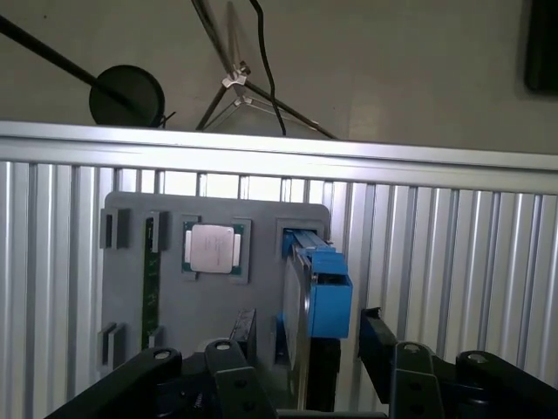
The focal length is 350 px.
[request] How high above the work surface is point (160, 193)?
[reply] 0 mm
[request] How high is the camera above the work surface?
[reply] 323 mm
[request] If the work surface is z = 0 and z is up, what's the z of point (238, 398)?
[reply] 239 mm
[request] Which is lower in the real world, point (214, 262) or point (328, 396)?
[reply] Point (214, 262)
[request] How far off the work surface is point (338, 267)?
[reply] 148 mm
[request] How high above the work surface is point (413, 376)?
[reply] 230 mm
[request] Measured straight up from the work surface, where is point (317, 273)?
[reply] 152 mm
